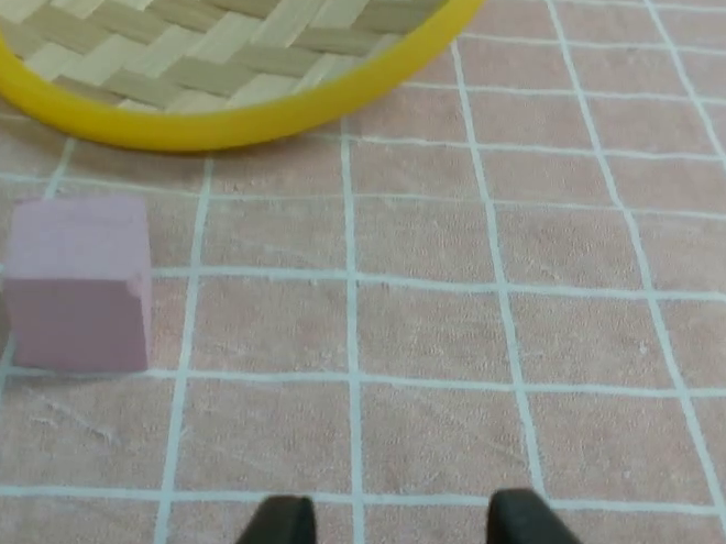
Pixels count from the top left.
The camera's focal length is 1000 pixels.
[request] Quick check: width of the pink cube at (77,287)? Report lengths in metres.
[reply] 0.036 m
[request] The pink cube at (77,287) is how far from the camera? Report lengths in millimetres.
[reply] 253 mm
